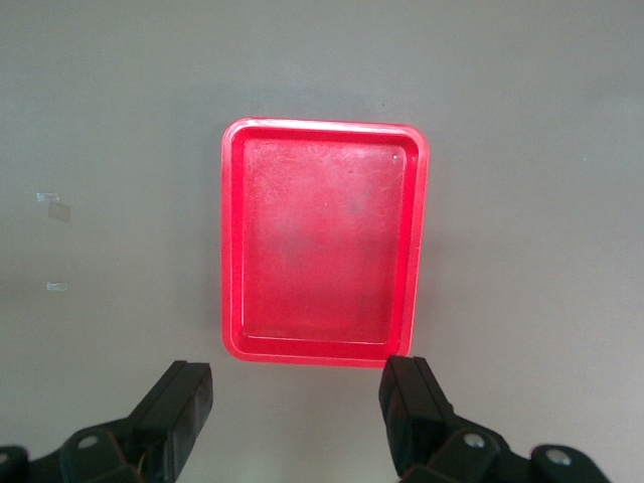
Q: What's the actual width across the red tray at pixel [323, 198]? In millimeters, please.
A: The red tray at pixel [323, 198]: about 262 mm.
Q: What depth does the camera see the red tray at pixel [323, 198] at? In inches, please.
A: Close to 21.0 in.
